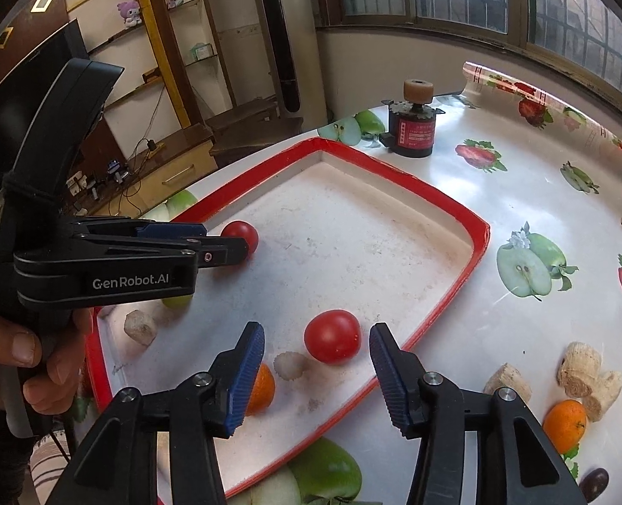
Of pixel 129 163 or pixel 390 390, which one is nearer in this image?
pixel 390 390

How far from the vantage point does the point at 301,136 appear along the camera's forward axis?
0.296 meters

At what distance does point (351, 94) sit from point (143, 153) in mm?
1576

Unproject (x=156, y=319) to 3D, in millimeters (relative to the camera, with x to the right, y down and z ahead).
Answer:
(-127, 54, 187)

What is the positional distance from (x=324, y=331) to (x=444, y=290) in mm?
94

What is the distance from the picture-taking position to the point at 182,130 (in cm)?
167.2

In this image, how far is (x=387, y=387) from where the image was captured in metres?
0.085

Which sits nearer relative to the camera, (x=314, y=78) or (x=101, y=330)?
(x=101, y=330)

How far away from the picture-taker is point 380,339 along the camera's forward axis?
10.3cm

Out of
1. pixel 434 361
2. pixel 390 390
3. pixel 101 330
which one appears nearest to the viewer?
pixel 390 390

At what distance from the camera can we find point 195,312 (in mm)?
186

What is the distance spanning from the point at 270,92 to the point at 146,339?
2.182 m

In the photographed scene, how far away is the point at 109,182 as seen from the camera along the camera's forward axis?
136.5cm

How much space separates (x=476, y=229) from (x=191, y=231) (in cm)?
21.8

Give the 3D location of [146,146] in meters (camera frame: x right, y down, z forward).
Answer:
(-1.233, -0.802, 1.590)

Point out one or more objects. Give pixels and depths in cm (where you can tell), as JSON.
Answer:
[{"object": "orange fruit", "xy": [260, 389]}, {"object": "fruit-printed table", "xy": [523, 170], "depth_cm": 25.0}]

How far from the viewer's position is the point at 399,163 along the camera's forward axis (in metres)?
0.280

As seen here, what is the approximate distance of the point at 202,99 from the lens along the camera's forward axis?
5.254 feet
